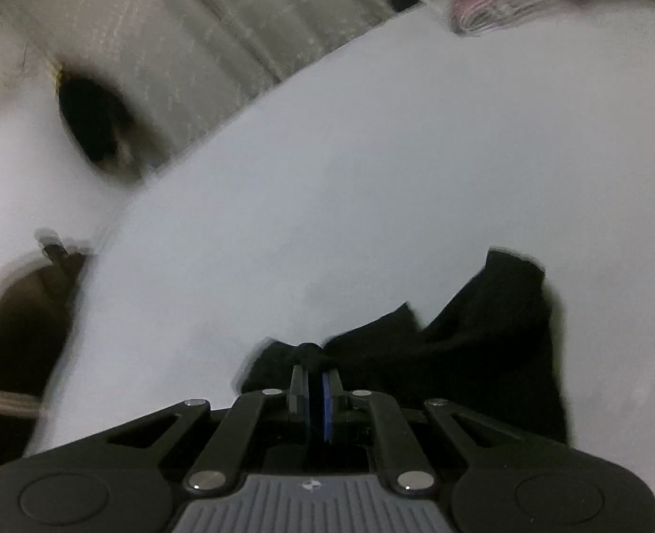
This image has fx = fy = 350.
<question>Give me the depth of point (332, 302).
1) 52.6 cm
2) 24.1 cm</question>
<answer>2) 24.1 cm</answer>
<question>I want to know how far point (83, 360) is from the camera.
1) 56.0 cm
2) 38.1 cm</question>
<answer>1) 56.0 cm</answer>
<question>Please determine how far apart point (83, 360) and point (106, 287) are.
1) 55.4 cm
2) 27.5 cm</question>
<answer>2) 27.5 cm</answer>
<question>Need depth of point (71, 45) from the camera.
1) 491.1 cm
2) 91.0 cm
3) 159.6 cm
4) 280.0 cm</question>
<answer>3) 159.6 cm</answer>
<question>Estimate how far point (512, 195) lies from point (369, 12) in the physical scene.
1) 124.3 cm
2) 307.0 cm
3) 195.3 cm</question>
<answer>3) 195.3 cm</answer>
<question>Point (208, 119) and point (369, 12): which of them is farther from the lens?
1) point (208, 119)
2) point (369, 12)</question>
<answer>1) point (208, 119)</answer>
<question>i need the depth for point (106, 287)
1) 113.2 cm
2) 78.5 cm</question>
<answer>2) 78.5 cm</answer>
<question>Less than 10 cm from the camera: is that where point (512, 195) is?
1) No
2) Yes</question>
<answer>1) No</answer>
